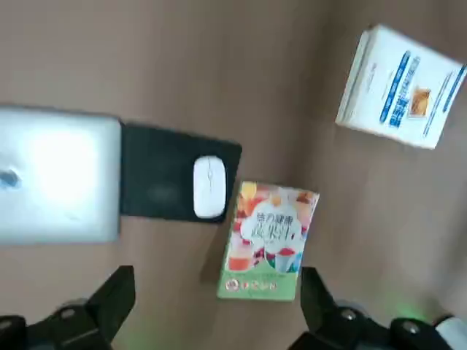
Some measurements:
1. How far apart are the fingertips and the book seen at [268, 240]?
43.2 cm
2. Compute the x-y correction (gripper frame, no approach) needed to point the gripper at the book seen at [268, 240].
right: 7.0 cm, then down: 12.7 cm
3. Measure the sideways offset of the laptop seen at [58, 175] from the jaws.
left: 26.2 cm
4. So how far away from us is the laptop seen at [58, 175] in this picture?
42.4 cm
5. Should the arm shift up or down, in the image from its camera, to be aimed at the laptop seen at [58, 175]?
up
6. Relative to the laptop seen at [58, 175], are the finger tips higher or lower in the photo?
lower
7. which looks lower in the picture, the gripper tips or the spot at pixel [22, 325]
the spot at pixel [22, 325]
